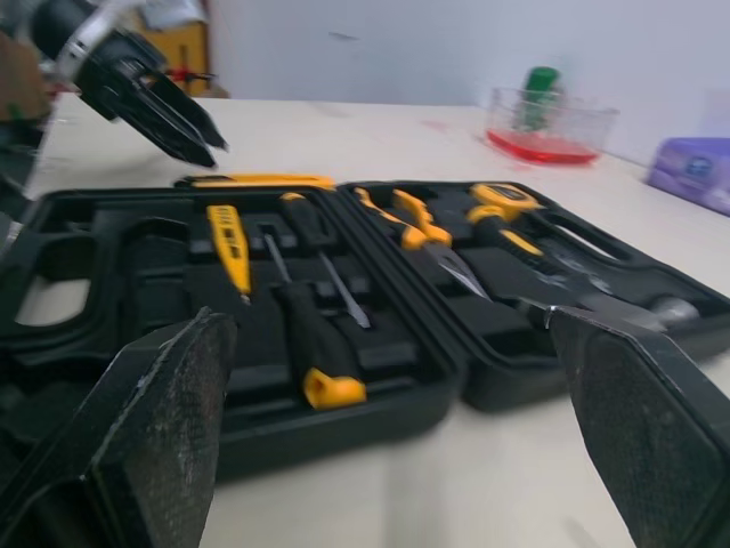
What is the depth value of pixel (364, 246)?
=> It's about 10.8 inches away.
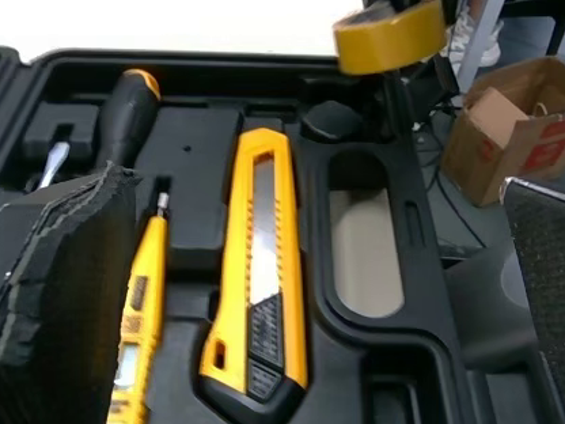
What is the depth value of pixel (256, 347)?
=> It's about 7.1 inches away.
